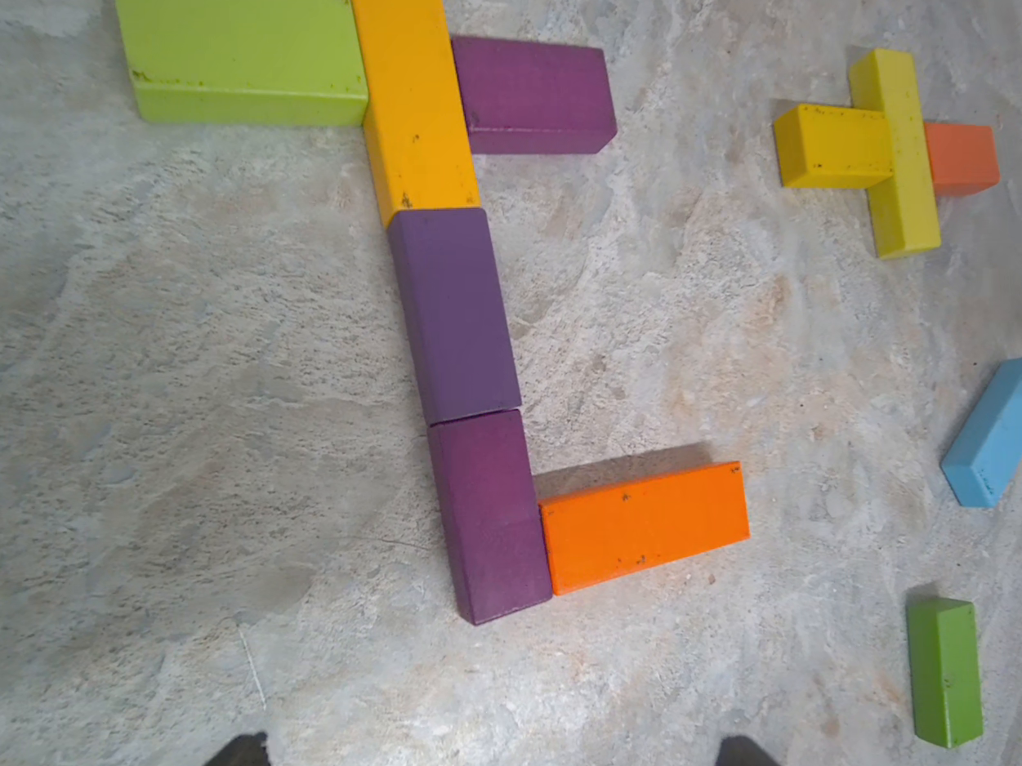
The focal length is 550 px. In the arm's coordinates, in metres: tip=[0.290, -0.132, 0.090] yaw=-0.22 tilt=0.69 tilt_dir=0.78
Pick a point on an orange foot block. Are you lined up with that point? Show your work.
Orange foot block: pixel (618, 530)
Where the gripper would land if lowered straight down: (393, 648)
Error right in the image ≈ 0.072 m
Error up in the image ≈ 0.031 m
Image right, in the arm's axes = (cos(yaw), sin(yaw)) = (cos(-0.22), sin(-0.22)) = (0.976, -0.218)
Image up, in the arm's axes = (-sin(yaw), cos(yaw)) = (0.218, 0.976)
Move = error right × image right + error up × image up = 0.072 × (0.976, -0.218) + 0.031 × (0.218, 0.976) = (0.077, 0.015) m
Goal = tip + move = (0.290, -0.132) + (0.077, 0.015) = (0.367, -0.117) m
Distance to move = √(0.077² + 0.015²) = 0.078 m
Lined up (within 0.02 m)? 0.078 ≥ 0.02, so no
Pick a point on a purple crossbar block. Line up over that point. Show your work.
Purple crossbar block: pixel (444, 258)
Where the gripper would land if lowered straight down: (393, 648)
Error right in the image ≈ 0.010 m
Error up in the image ≈ 0.109 m
Image right, in the arm's axes = (cos(yaw), sin(yaw)) = (cos(-0.22), sin(-0.22)) = (0.976, -0.218)
Image up, in the arm's axes = (-sin(yaw), cos(yaw)) = (0.218, 0.976)
Move = error right × image right + error up × image up = 0.010 × (0.976, -0.218) + 0.109 × (0.218, 0.976) = (0.034, 0.104) m
Goal = tip + move = (0.290, -0.132) + (0.034, 0.104) = (0.324, -0.028) m
Distance to move = √(0.034² + 0.104²) = 0.109 m
Lined up already (within 0.02 m)? 0.109 ≥ 0.02, so no
